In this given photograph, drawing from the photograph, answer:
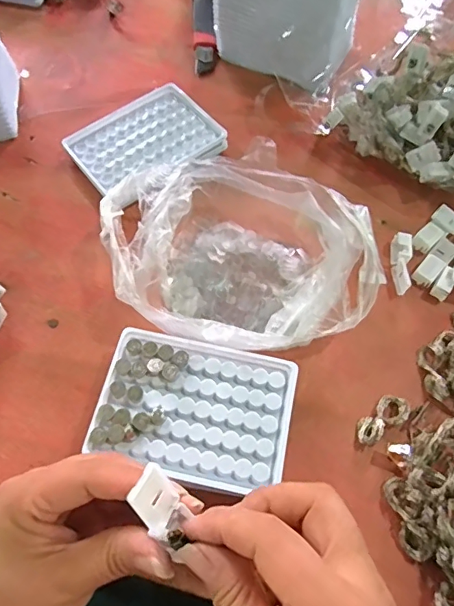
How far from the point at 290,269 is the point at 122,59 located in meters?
0.312

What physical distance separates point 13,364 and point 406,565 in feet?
1.037

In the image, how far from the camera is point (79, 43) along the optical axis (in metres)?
0.541

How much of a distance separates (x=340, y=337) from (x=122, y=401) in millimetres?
180

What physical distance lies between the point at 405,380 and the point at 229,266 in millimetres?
170

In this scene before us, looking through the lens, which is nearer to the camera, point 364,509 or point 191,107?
point 364,509

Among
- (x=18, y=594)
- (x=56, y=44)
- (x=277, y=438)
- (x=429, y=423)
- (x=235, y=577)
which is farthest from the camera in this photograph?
(x=56, y=44)

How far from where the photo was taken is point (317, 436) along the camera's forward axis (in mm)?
356

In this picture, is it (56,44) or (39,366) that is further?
(56,44)

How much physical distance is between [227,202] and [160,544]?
300 millimetres

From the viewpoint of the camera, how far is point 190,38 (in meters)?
0.534

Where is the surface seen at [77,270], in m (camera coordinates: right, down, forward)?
(-0.128, -0.028, 0.407)

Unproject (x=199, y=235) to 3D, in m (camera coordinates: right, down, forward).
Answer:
(-0.024, -0.060, 0.423)

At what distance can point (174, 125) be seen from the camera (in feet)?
1.515

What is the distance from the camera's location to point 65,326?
385 mm

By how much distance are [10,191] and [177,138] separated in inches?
6.47

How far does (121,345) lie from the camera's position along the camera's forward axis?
34.5cm

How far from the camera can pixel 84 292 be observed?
395mm

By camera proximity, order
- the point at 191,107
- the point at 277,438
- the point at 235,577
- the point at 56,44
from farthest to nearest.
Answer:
the point at 56,44 → the point at 191,107 → the point at 277,438 → the point at 235,577

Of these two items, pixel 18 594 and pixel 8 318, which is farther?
pixel 8 318

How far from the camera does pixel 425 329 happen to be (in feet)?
1.305

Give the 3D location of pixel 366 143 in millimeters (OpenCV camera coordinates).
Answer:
(135, -154, 460)

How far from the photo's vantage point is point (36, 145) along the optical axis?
471 mm
